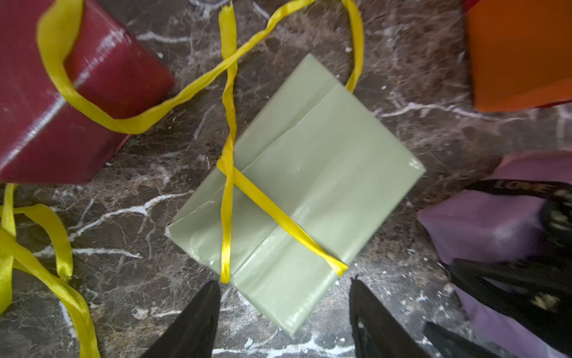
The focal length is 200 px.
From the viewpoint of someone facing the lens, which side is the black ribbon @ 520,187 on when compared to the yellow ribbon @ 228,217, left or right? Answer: left
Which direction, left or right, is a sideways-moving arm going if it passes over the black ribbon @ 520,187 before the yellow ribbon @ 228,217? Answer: left
